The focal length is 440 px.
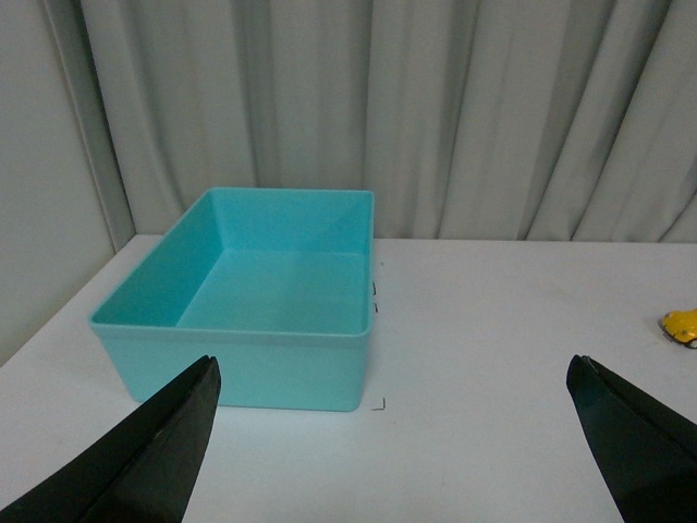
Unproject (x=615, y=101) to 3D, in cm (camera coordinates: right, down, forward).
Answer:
(35.7, -22.1, 57.4)

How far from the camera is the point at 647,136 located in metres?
0.58

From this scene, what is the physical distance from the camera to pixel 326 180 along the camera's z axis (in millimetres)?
636

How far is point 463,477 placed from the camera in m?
0.35

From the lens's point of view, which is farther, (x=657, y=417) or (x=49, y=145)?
(x=49, y=145)

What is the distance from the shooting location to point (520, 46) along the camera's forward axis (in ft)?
1.74

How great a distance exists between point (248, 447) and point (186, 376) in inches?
12.43

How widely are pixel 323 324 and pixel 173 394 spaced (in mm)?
425

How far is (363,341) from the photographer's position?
0.35 metres

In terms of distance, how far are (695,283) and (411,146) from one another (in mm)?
460

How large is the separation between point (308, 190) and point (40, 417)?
1.292 feet

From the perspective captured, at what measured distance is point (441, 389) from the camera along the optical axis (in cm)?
43.3

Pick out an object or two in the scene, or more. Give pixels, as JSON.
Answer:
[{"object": "rectangular turquoise plastic bin", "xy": [234, 331]}]

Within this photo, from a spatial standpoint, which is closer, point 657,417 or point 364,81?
point 657,417

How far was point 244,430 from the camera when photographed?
15.21 inches

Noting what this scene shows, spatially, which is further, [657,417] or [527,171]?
[527,171]

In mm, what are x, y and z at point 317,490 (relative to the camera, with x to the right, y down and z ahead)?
(-24, 175, 338)

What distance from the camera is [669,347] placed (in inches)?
19.52
